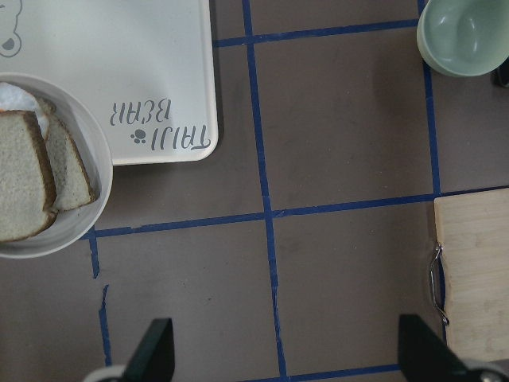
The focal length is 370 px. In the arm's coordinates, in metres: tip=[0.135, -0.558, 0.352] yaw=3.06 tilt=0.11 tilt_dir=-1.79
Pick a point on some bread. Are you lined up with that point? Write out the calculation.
Bread: pixel (27, 182)
Where the gripper would land: (262, 232)
Offset right in the image ≈ -0.231 m
Offset up in the image ≈ 0.070 m
Image right, in the arm's axes = (cos(yaw), sin(yaw)) = (cos(3.06), sin(3.06)) = (-0.997, 0.082)
Image up, in the arm's axes = (-sin(yaw), cos(yaw)) = (-0.082, -0.997)
Move = offset right × image right + offset up × image up = -0.231 × (-0.997, 0.082) + 0.070 × (-0.082, -0.997) = (0.225, -0.089) m
Goal = tip + move = (0.135, -0.558) + (0.225, -0.089) = (0.360, -0.647) m
Distance to move = √(0.225² + (-0.089)²) = 0.242 m
Lined up (within 0.02 m)? 0.242 ≥ 0.02, so no
